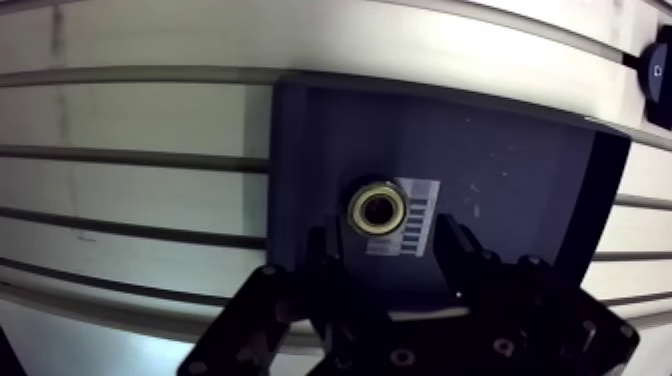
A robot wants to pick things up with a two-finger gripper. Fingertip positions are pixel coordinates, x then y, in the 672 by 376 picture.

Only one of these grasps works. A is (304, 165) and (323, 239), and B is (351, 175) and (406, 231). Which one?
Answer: B

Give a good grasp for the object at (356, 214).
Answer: [[371, 152], [381, 253]]

